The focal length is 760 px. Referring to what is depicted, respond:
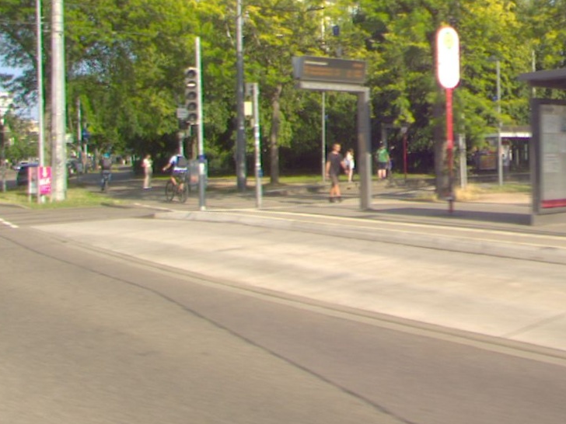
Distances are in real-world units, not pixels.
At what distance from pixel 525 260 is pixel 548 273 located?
3.49ft

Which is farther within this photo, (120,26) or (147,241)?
(120,26)

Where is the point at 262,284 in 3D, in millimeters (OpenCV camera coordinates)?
(-200, 825, 9488)

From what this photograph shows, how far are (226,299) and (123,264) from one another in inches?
142

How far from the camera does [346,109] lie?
187 ft

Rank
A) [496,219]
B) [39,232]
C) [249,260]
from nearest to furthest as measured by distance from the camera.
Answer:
[249,260], [496,219], [39,232]

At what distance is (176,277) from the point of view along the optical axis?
34.5 feet

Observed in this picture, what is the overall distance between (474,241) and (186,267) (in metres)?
4.00

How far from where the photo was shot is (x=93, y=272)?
11.2 metres

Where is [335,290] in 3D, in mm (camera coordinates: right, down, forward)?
(609, 855, 8815)

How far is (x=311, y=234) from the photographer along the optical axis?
1382cm

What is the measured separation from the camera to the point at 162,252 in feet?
42.0

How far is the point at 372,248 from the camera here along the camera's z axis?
1169 cm

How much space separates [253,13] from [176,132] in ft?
70.0

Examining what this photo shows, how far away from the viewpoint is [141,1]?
3404cm

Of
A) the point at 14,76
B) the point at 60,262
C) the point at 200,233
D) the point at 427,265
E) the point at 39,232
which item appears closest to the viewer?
the point at 427,265

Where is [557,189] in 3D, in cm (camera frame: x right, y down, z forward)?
(462, -34, 1238)

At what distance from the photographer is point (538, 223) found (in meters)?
12.1

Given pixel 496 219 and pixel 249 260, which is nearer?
pixel 249 260

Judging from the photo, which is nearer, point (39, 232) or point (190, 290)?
point (190, 290)

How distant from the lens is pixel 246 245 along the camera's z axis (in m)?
13.0

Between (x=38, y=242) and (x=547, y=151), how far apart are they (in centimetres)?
933

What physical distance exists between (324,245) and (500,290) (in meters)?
4.76
